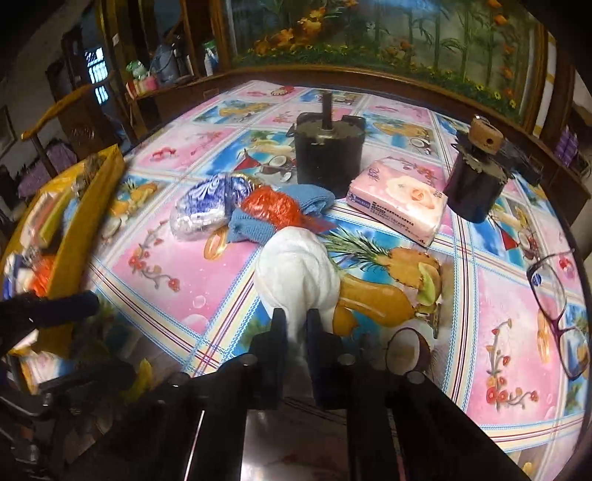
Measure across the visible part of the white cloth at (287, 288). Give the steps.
Real span: about 4.6 cm
Edge pixels: (261, 301), (334, 267)
Span in the image = sqrt((334 - 261)^2 + (301 - 267)^2) = 81 px
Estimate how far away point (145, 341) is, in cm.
12.8
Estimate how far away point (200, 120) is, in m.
0.356
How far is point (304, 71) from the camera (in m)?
0.928
